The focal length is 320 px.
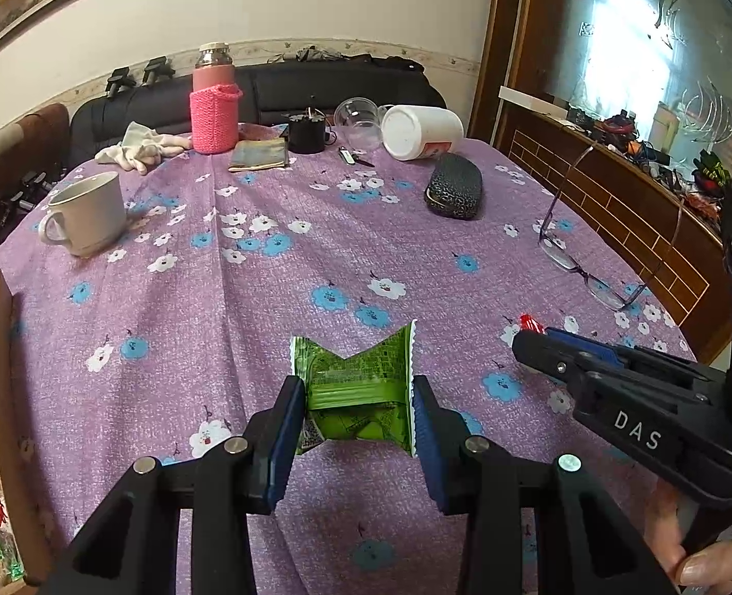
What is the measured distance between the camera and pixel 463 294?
0.245 meters

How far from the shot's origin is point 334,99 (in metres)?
1.204

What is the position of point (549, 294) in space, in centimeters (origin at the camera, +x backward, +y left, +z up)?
(-25.6, -16.9, 0.3)

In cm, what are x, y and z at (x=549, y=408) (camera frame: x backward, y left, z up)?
(-17.6, -12.2, -7.3)

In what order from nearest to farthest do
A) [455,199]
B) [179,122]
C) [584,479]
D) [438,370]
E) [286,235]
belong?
[584,479], [438,370], [286,235], [455,199], [179,122]

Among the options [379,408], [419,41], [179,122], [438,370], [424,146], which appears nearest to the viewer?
[379,408]

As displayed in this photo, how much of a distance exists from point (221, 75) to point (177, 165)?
0.508ft

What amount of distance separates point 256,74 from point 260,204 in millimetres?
1224

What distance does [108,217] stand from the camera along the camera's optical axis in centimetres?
22.4

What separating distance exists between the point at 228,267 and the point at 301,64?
1.389 m

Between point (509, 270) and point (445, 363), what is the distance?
0.444 ft

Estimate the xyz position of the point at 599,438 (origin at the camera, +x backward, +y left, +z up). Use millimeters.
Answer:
(-158, -162, -96)

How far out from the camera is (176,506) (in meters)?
0.058

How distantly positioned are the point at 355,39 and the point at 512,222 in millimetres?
1485

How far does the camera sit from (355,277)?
0.806 feet

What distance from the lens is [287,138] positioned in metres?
0.454

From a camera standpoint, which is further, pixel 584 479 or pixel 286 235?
pixel 286 235

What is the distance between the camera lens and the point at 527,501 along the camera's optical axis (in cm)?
6.1

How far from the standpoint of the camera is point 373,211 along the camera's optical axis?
31.8 cm

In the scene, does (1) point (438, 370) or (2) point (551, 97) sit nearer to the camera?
(1) point (438, 370)

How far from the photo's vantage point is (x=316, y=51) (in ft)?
3.790

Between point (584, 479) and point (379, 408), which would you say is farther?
point (379, 408)

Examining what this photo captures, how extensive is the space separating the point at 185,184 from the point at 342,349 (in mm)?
326
